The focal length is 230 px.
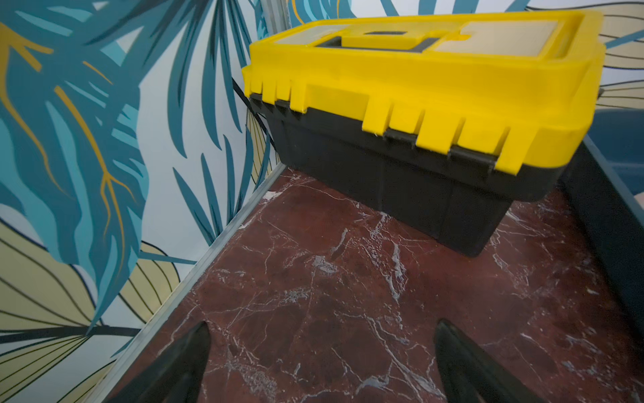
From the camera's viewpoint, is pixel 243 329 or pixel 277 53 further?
pixel 277 53

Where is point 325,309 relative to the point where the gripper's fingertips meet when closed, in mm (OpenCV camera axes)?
(4, 55, 137)

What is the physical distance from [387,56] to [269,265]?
0.238 meters

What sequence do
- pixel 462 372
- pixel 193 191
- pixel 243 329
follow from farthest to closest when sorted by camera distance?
pixel 193 191 > pixel 243 329 > pixel 462 372

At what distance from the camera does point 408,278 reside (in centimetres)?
24.2

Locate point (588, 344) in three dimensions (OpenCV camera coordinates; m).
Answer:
(0.218, 0.111, 0.184)

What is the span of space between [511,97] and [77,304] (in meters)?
0.413

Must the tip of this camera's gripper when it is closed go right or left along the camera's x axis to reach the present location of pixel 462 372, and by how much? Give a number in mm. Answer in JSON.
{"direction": "right", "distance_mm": 48}

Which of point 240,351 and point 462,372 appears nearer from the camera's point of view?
point 462,372

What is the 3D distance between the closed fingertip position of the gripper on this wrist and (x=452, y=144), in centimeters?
14.8

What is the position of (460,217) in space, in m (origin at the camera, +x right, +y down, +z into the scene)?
(0.135, 0.016, 0.219)

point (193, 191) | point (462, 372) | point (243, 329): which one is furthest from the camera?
point (193, 191)

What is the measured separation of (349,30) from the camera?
0.281m

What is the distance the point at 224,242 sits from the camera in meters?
0.315

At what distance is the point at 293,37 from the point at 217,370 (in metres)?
0.366

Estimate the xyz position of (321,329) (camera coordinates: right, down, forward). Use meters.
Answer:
(0.000, 0.118, 0.220)

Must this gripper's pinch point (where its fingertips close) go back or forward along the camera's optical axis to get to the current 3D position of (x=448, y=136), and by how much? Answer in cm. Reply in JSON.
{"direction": "forward", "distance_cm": 6.8}

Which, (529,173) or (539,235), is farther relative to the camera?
(539,235)

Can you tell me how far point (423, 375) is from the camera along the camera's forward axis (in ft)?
0.608

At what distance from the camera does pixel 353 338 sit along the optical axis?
8.32 inches

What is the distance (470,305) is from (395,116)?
0.593 ft

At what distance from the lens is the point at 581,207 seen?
0.248 m

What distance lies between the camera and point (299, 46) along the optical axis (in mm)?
240

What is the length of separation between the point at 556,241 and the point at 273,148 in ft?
1.504

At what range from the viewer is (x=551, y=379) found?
0.173 m

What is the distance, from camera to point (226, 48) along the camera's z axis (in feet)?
1.108

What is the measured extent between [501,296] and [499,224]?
0.292 feet
